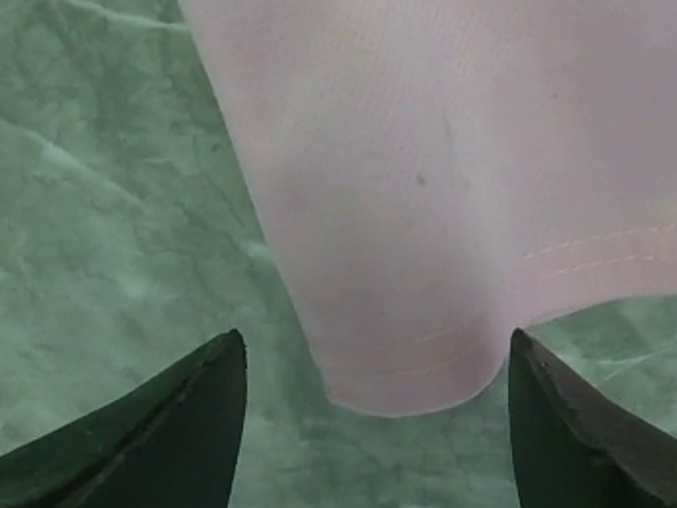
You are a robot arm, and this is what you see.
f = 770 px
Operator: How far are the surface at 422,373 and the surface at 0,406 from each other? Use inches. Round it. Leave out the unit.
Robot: 4
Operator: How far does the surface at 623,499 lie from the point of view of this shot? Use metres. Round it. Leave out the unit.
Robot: 0.07
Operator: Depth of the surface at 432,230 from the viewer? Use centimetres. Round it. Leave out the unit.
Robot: 15
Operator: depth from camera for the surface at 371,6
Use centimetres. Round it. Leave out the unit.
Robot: 14
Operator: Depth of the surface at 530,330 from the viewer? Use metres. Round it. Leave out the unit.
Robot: 0.17
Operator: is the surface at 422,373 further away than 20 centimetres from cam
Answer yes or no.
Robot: No
